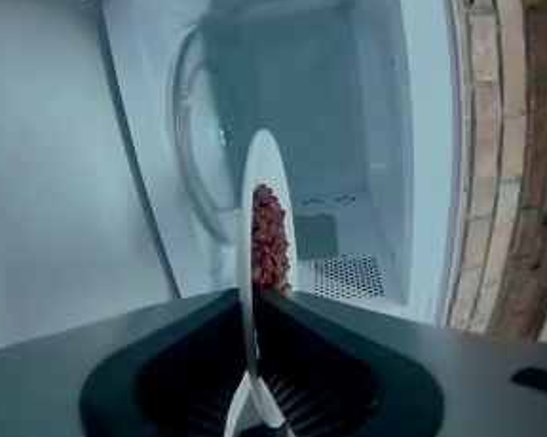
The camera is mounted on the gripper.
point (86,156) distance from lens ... 17.9 cm
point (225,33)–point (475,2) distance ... 40.3 cm
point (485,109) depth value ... 40.7 cm
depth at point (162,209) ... 23.1 cm
